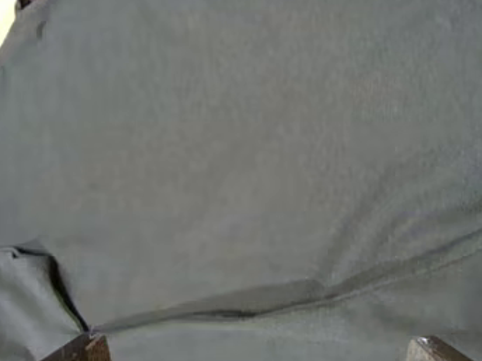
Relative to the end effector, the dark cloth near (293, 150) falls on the right.
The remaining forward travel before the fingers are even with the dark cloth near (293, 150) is 182 millimeters.
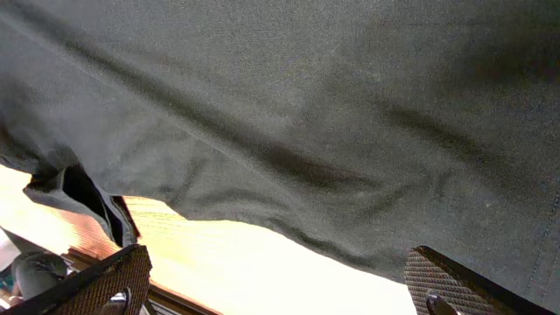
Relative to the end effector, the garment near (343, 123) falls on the right.
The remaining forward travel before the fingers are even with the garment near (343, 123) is 78 millimeters.
